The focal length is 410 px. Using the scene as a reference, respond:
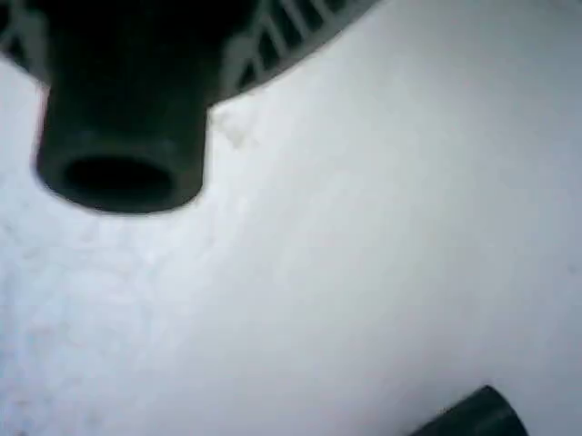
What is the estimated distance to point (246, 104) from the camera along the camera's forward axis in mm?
241

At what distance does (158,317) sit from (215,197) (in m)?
0.082

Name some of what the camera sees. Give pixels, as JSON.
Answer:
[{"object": "dark hollow-ended tube", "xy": [118, 144]}]

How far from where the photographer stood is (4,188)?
235mm

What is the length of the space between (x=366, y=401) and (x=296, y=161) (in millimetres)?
164

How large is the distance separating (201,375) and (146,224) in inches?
3.97

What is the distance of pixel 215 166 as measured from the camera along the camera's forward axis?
0.799 ft

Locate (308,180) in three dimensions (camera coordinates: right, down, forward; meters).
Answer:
(0.005, -0.023, 0.249)

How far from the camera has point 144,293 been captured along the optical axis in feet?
0.821

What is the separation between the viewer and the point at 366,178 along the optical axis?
0.826 ft

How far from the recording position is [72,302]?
24.7 cm

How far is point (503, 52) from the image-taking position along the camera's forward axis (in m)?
0.250

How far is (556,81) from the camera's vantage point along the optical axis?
255 mm

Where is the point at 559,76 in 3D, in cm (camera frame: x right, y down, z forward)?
(16.1, -8.8, 25.5)

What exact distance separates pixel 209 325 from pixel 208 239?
55mm
